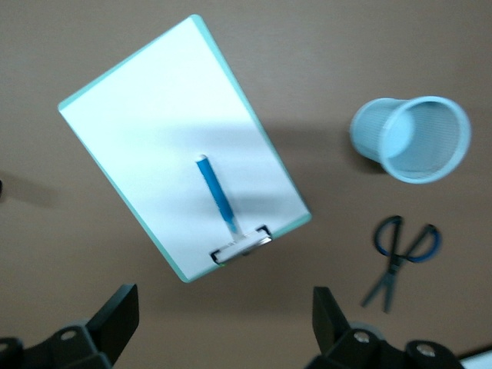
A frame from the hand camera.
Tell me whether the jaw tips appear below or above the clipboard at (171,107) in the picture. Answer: below
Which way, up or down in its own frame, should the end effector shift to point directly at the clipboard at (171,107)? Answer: up
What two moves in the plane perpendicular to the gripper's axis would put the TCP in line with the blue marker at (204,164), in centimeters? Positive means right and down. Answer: (-4.5, -6.0)
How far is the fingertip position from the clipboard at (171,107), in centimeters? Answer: 29.2
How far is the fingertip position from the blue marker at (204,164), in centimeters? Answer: 25.2
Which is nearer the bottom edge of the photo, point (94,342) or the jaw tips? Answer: point (94,342)
